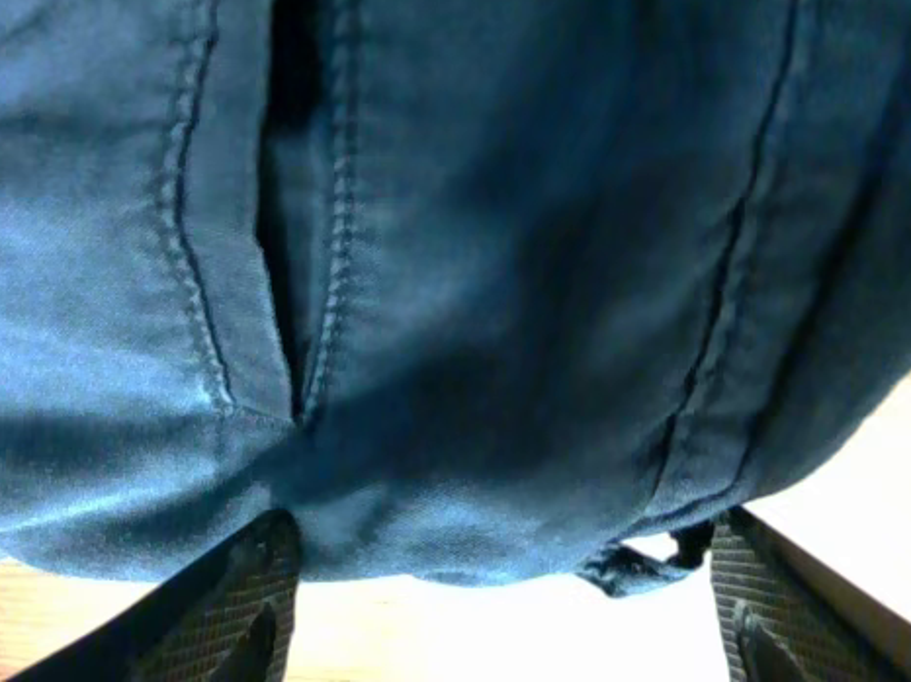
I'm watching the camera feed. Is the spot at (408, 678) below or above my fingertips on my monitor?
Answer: The spot at (408, 678) appears below the fingertips in the photo.
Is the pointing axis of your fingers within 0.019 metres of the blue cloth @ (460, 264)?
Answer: Nope
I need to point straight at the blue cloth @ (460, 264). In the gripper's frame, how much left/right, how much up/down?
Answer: Go 0.6 centimetres to the left and 4.1 centimetres up.
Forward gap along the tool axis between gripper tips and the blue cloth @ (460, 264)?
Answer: 1.5 centimetres in the pointing direction.
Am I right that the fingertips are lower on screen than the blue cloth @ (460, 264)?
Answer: Yep.
